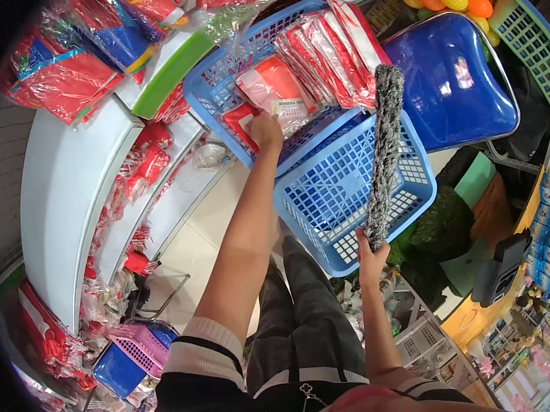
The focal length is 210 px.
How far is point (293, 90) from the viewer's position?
0.498 meters

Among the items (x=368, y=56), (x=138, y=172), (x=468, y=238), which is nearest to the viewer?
(x=368, y=56)

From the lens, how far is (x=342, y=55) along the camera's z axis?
34.3cm

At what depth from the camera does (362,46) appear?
317 mm

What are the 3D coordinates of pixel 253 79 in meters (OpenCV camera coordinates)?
(-0.062, -0.317, 0.460)

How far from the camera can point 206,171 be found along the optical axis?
877mm

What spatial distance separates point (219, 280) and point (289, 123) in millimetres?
416

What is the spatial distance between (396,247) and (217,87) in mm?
1220

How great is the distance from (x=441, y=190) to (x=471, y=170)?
1.108 feet

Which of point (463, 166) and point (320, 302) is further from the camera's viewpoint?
point (463, 166)

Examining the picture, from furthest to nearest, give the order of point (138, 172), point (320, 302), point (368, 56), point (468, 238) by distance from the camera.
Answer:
1. point (468, 238)
2. point (320, 302)
3. point (138, 172)
4. point (368, 56)

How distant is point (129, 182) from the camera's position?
47.1cm

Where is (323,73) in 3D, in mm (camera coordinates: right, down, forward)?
(103, -303, 404)

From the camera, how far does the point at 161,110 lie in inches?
16.44

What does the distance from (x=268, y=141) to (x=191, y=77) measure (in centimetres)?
22.8

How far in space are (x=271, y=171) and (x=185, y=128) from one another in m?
0.340

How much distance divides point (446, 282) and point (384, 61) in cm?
144.1

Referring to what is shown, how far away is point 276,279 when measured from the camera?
0.997 m

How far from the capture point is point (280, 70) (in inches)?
18.59

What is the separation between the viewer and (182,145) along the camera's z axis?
1.827 ft

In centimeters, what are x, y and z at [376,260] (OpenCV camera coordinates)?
(18.7, 10.2, 35.2)

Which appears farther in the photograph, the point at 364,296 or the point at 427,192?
the point at 427,192

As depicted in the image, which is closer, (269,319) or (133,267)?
(269,319)
